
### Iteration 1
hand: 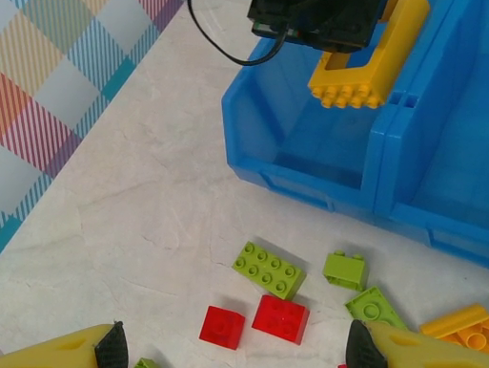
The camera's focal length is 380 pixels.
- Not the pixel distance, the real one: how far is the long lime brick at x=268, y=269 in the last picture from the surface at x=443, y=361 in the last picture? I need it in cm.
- 28.5cm.
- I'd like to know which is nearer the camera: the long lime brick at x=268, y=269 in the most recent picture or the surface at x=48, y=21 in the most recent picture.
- The long lime brick at x=268, y=269 in the most recent picture.

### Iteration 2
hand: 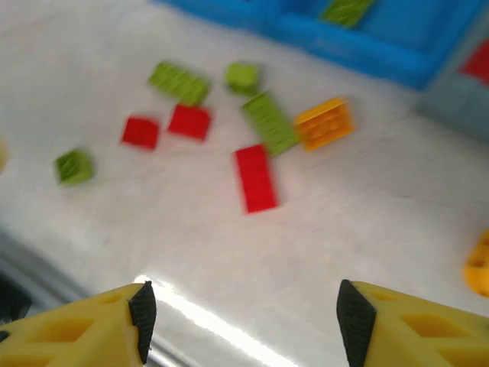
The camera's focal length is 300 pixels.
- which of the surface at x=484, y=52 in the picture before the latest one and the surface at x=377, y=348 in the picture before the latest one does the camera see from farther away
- The surface at x=484, y=52 in the picture before the latest one.
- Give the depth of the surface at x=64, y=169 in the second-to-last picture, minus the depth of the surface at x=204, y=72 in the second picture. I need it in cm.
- 24.1cm.
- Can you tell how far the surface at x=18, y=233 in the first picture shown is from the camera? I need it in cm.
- 54.5cm.
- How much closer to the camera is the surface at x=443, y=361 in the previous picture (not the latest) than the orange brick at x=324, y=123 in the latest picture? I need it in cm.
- 20.6cm.
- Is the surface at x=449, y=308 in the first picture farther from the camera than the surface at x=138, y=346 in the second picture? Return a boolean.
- True
